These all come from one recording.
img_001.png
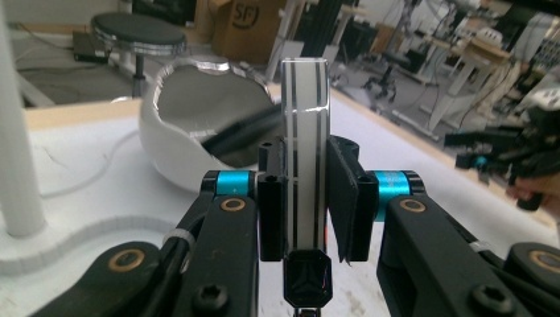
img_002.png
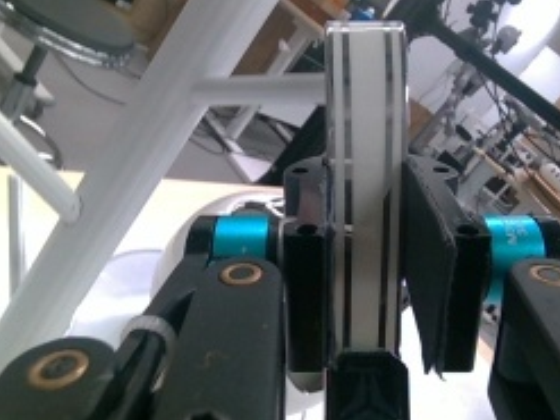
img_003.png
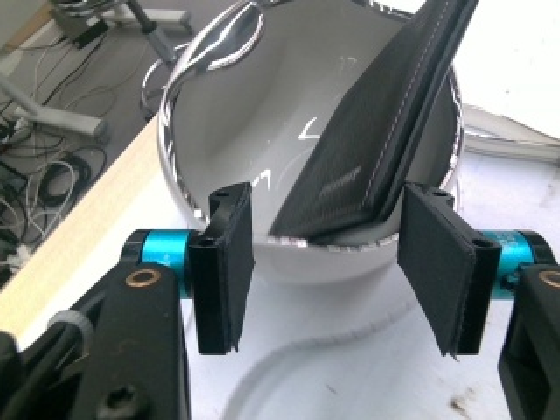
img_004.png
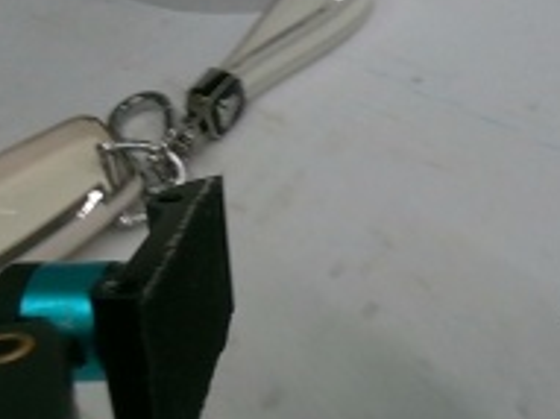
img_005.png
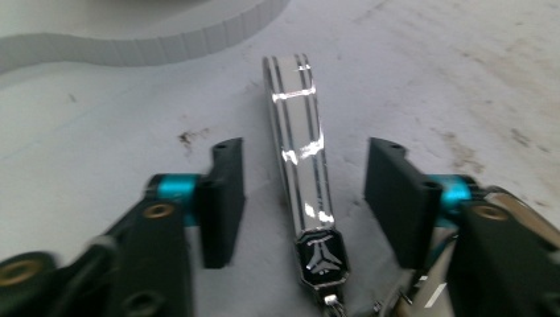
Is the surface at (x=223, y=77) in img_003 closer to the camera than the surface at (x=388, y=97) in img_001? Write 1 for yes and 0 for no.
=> 1
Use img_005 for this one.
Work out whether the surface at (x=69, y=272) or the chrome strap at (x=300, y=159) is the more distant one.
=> The chrome strap at (x=300, y=159)
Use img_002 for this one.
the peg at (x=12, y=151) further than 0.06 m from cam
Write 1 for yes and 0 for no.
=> 1
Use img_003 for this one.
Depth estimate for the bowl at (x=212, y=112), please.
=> 0.2 m
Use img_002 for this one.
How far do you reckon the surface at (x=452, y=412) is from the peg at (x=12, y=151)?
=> 0.5 m
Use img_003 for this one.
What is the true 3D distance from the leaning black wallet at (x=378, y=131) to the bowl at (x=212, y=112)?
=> 0.1 m
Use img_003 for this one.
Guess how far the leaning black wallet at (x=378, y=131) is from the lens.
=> 0.1 m
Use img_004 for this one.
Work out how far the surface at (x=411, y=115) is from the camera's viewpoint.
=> 0.2 m
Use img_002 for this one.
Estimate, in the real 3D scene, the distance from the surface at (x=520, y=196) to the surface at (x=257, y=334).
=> 2.7 m
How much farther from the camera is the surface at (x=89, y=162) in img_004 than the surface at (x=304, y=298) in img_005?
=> 0.1 m
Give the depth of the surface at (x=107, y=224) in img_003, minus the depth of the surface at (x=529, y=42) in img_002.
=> -3.7 m
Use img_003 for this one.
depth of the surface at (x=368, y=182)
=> 0.1 m
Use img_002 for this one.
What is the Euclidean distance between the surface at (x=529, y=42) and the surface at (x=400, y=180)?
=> 4.7 m
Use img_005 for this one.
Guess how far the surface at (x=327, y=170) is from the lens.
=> 0.1 m
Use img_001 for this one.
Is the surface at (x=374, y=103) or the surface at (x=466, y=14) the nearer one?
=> The surface at (x=374, y=103)
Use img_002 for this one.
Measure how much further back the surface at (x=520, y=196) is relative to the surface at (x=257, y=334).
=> 2.4 m
